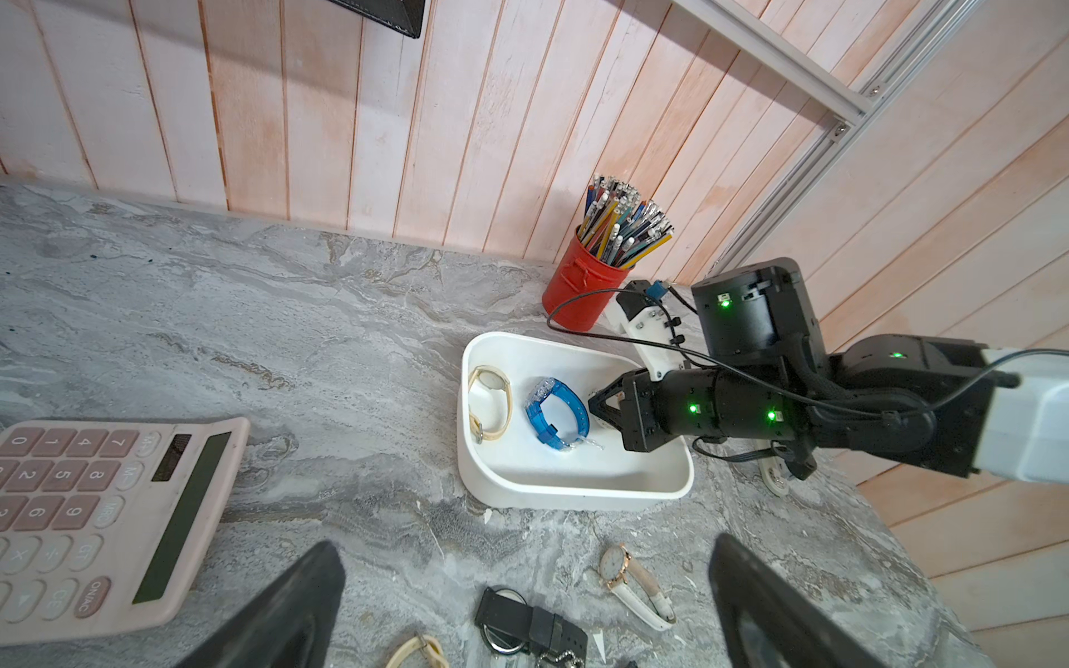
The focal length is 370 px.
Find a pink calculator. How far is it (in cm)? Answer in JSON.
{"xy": [113, 492], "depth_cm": 23.3}
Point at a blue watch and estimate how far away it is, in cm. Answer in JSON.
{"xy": [551, 386], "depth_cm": 41.4}
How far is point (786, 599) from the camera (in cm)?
7.1
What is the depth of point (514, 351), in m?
0.408
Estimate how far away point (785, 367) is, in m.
0.256
